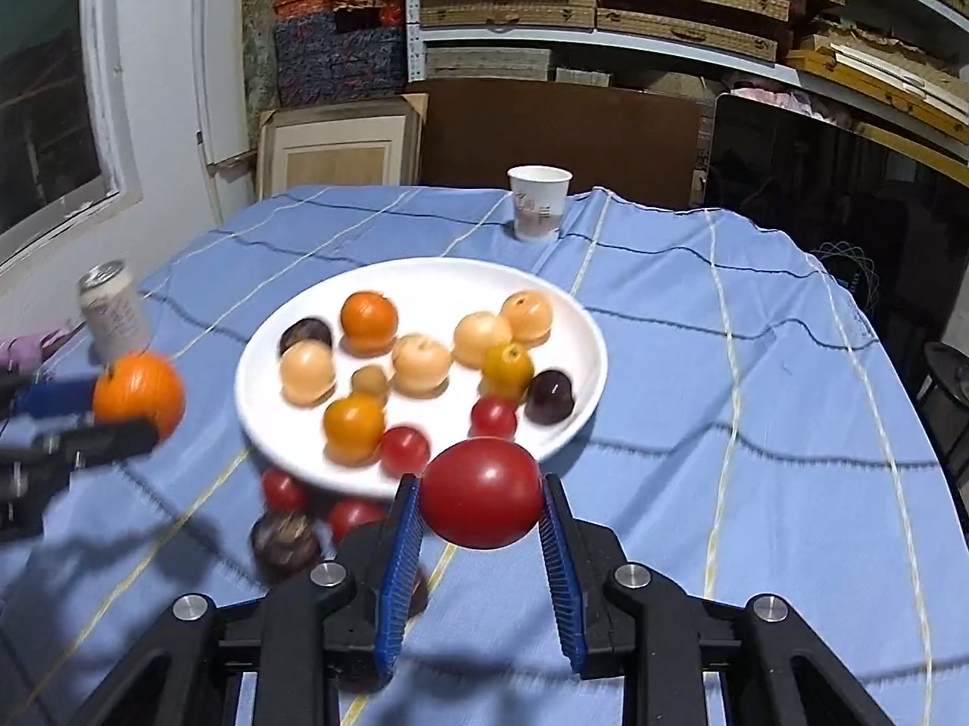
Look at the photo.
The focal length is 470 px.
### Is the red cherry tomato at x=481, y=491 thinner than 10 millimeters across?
no

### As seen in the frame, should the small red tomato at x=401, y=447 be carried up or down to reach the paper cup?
up

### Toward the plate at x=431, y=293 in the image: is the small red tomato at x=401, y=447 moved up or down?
up

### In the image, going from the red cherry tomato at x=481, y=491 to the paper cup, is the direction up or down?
up

